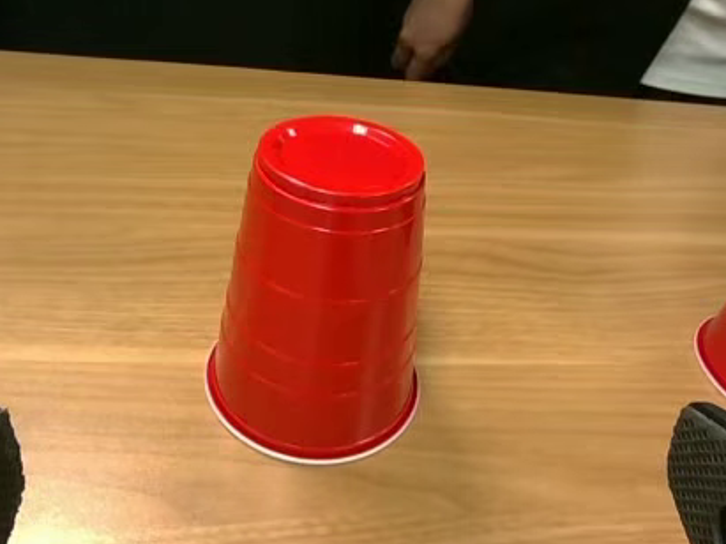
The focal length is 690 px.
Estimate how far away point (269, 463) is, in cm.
26.8
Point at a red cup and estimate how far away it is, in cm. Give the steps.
Position in the image: (310, 371)
Endpoints: (310, 462), (321, 117)
Apparent size = √((321 - 310)² + (462 - 117)²) = 345 px
Physical size ≈ 13.5 cm
Distance from the camera = focal length · physical size / apparent size = 690 · 13.5 / 345 = 27.0 cm
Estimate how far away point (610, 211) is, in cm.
47.0
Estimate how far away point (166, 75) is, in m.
0.572
